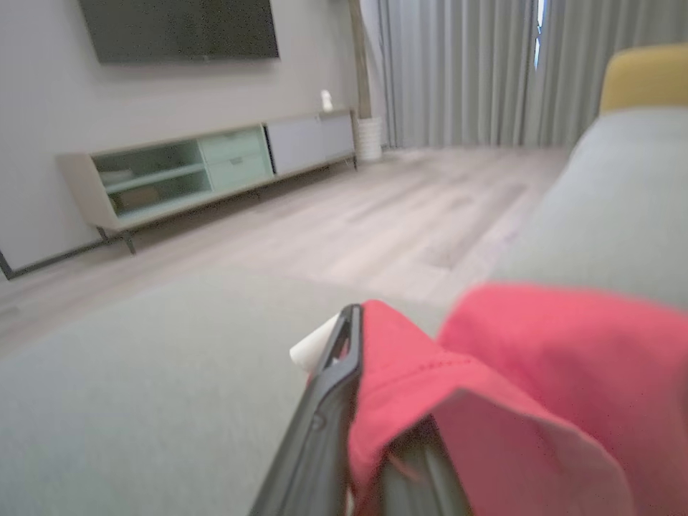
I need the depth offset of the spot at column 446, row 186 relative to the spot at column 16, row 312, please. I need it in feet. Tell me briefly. The spot at column 446, row 186 is farther by 2.8 ft.
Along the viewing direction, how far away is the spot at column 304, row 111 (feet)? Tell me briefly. 9.7 ft, roughly.
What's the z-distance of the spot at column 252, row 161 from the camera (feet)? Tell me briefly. Around 7.4 ft.
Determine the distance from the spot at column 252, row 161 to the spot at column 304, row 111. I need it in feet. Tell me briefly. About 3.1 ft, straight-line.
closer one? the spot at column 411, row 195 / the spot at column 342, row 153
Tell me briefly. I'd say the spot at column 411, row 195.
